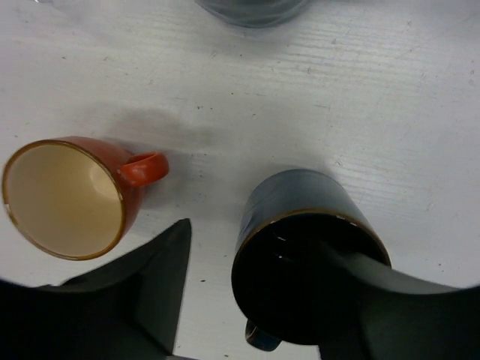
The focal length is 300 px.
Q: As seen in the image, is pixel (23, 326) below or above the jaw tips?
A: below
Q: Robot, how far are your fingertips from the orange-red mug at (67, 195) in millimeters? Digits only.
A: 108
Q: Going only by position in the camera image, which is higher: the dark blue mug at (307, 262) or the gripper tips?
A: the gripper tips
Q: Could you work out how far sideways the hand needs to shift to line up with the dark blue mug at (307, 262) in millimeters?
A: right: 28
